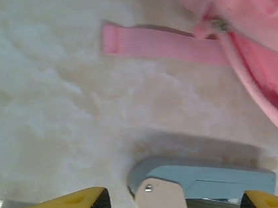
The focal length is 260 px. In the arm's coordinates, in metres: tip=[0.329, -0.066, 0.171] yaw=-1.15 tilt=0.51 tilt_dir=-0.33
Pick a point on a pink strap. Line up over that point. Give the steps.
Pink strap: pixel (158, 45)
Going straight down, the gripper lands at: (114, 129)
Gap right in the picture ≈ 0.042 m
Gap up in the picture ≈ 0.079 m
Picture right, in the arm's axes = (cos(yaw), sin(yaw)) = (cos(-1.15), sin(-1.15)) = (0.408, -0.913)
Picture up, in the arm's axes = (-sin(yaw), cos(yaw)) = (0.913, 0.408)
Move = gap right * picture right + gap up * picture up = 0.042 * (0.408, -0.913) + 0.079 * (0.913, 0.408) = (0.089, -0.006) m
Goal = tip + move = (0.329, -0.066) + (0.089, -0.006) = (0.418, -0.072) m
Distance to move = sqrt(0.089^2 + (-0.006)^2) = 0.089 m
Lined up before the move (within 0.02 m)? 0.089 >= 0.02, so no
